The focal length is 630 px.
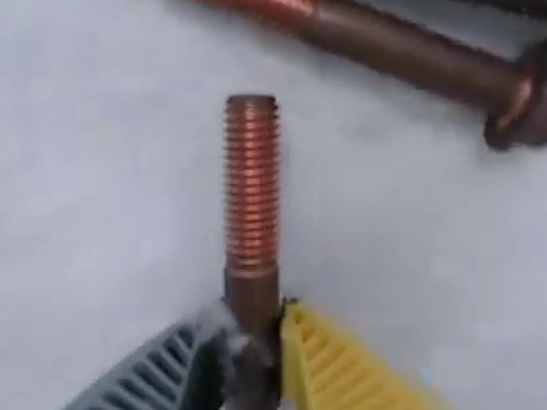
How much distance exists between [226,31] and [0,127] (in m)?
0.048

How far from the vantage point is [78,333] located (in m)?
0.143

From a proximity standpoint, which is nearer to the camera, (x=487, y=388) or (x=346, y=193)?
(x=346, y=193)

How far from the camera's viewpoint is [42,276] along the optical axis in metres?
0.136

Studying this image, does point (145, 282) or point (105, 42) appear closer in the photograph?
point (105, 42)

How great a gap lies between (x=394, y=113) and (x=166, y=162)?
0.045 m

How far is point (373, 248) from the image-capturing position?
0.133 metres

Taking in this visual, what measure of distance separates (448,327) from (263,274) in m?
0.054

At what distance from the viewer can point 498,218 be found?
0.130m

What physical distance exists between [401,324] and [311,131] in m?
0.051

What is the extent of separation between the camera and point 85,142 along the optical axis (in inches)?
4.85

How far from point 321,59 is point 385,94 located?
14 mm

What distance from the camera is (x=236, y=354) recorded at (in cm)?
11.5

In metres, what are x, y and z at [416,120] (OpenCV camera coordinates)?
(0.027, -0.016, 0.121)

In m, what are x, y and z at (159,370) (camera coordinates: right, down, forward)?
(-0.019, 0.027, 0.102)

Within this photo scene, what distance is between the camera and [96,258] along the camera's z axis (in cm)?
13.4

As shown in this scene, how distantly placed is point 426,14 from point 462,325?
0.230 feet

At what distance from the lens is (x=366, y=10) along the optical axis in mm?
104

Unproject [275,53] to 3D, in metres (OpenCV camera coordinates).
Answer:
(0.000, -0.028, 0.116)

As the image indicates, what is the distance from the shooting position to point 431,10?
11.1 cm

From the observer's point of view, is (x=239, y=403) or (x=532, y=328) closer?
(x=239, y=403)
